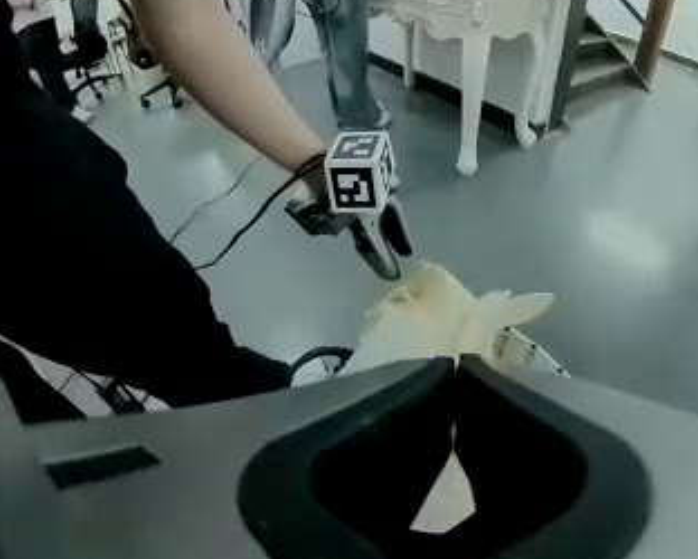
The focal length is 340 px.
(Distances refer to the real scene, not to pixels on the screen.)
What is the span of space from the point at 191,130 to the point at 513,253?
1978 millimetres

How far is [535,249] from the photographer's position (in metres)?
0.979

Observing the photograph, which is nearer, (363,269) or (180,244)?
(363,269)

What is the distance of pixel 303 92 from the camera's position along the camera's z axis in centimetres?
203.5

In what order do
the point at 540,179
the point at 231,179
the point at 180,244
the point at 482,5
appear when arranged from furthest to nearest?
the point at 231,179
the point at 180,244
the point at 540,179
the point at 482,5

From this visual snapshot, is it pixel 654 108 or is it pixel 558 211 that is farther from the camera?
pixel 654 108

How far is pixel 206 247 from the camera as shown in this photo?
1325 mm

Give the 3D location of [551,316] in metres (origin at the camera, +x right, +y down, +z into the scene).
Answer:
(0.540, 0.126, 0.836)

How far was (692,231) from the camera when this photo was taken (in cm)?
81.5

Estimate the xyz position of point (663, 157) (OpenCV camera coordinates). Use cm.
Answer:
(144.0, -50.8, 105.8)

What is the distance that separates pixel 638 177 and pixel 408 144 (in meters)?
1.076

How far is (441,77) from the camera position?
1628 millimetres

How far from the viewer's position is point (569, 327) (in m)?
0.803

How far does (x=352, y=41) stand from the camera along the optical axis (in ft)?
4.117

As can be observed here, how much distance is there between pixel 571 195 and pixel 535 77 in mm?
569

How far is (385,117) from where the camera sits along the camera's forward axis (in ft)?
5.473

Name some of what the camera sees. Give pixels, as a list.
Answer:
- cloth (441, 311)

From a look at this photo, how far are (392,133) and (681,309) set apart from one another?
1442mm
